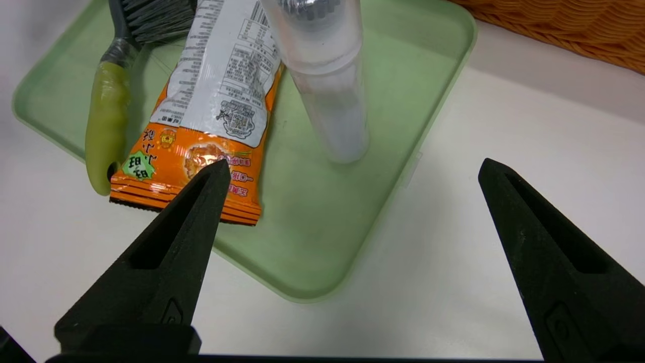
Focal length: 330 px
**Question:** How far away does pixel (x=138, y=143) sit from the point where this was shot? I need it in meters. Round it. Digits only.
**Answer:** 0.23

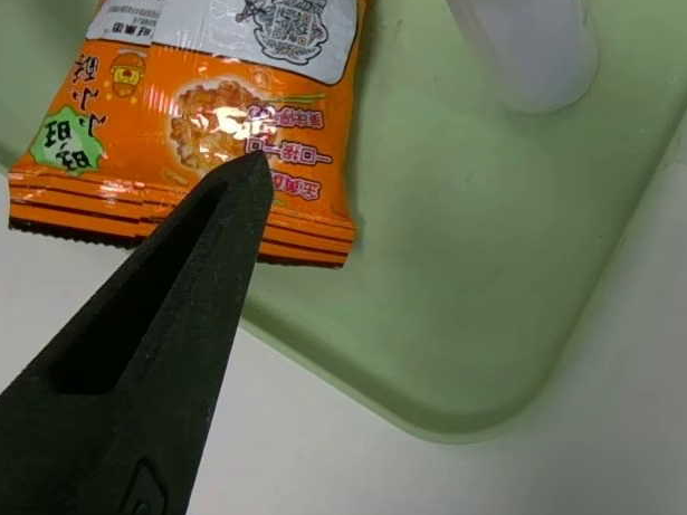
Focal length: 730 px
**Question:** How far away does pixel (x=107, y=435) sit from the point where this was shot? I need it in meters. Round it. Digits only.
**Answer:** 0.07

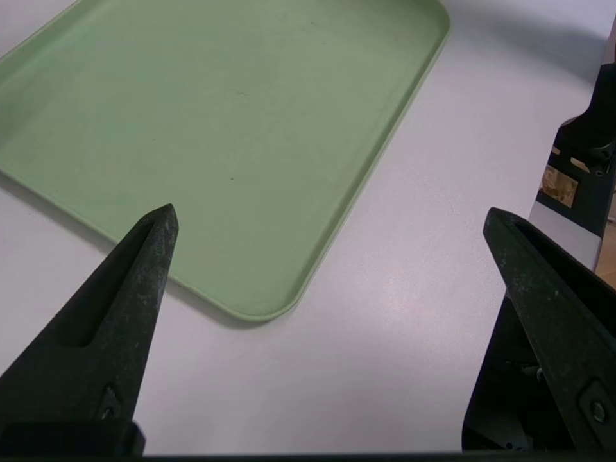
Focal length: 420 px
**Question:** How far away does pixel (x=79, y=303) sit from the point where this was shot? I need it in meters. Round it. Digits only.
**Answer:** 0.08

